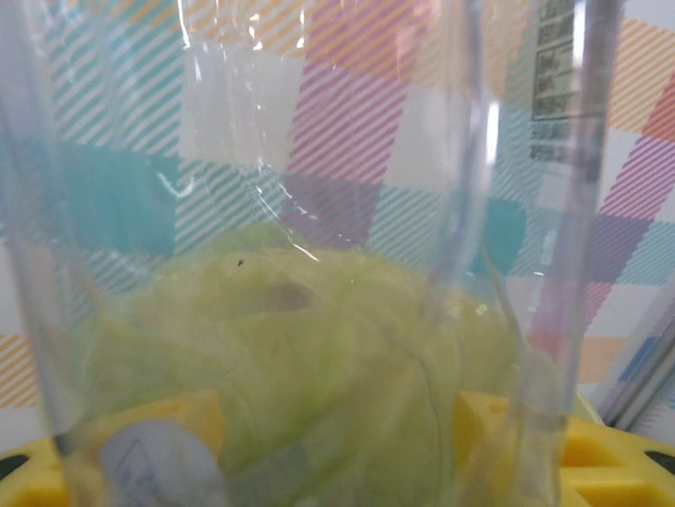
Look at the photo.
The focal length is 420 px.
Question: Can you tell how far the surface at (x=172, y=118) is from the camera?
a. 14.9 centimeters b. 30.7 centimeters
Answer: b

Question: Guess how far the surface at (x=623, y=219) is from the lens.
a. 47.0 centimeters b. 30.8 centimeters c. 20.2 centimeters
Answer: a

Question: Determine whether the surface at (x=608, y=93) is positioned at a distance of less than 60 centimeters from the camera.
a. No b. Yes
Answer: b

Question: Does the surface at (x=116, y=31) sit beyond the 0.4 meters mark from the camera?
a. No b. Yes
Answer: a

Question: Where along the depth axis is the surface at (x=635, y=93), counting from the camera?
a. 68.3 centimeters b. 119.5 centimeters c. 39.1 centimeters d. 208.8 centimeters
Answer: c

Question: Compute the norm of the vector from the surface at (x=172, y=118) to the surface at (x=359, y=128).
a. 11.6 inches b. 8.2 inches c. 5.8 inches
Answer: c

